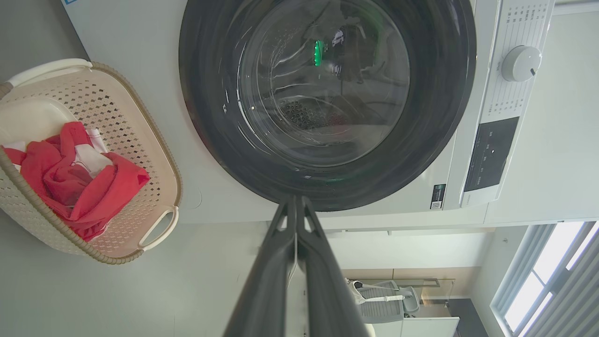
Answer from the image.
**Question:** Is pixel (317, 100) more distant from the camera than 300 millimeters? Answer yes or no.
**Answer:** Yes

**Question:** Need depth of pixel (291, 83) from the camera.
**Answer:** Approximately 428 millimeters

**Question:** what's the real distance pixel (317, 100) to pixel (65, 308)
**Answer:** Approximately 556 millimeters

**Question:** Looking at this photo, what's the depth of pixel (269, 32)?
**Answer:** Approximately 374 millimeters

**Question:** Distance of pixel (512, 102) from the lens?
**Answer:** Approximately 358 millimeters

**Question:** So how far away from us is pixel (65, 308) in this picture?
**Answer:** Approximately 352 millimeters

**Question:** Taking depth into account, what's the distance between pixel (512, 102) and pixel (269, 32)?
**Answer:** Approximately 410 millimeters

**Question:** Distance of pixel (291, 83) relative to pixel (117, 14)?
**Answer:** Approximately 309 millimeters

